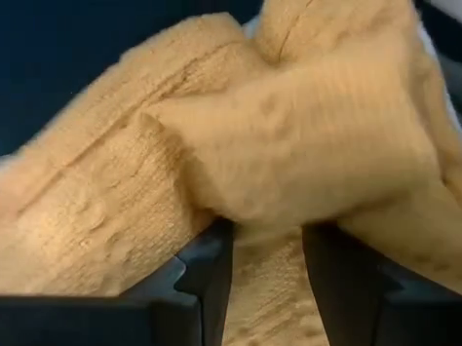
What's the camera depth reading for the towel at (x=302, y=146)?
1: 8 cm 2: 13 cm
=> 1
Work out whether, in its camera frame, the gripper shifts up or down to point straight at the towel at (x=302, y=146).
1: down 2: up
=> 2
